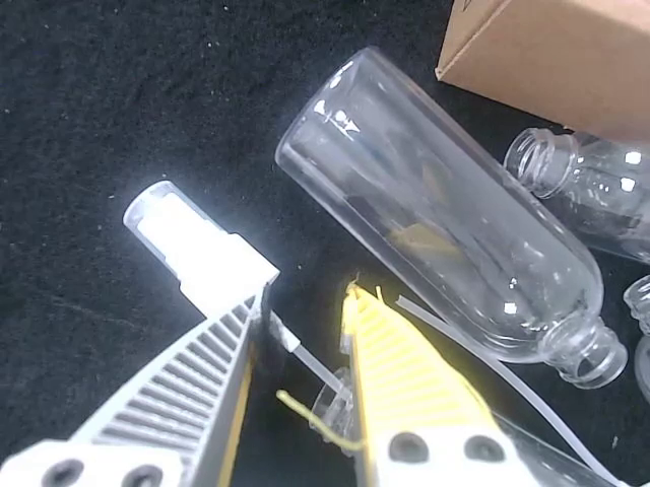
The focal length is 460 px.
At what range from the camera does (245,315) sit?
0.12 metres

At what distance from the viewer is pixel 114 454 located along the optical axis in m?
0.07

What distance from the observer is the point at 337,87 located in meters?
0.12

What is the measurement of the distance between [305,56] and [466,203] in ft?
0.26

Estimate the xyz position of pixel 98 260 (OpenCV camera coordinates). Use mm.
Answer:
(-64, 6, 139)

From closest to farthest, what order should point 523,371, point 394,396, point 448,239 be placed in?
point 394,396 < point 448,239 < point 523,371

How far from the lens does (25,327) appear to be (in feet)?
0.44

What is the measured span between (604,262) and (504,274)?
0.07 metres

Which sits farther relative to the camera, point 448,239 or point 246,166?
point 246,166

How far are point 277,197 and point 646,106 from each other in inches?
4.36

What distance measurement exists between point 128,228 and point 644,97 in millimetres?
154

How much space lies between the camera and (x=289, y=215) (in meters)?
0.15

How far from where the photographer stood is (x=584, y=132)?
155 millimetres

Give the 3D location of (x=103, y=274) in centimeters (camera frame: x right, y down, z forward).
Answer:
(-6.3, 1.0, 13.8)

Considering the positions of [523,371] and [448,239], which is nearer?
[448,239]

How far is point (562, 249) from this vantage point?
120 millimetres

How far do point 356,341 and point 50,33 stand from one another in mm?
138

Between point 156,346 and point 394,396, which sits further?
point 156,346

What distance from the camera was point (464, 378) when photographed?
14.7cm

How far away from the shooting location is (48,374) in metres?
0.13

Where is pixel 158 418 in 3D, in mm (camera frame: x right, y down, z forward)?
(-28, 33, 84)

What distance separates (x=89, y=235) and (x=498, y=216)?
4.62 inches

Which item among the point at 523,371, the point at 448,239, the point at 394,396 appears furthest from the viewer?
the point at 523,371
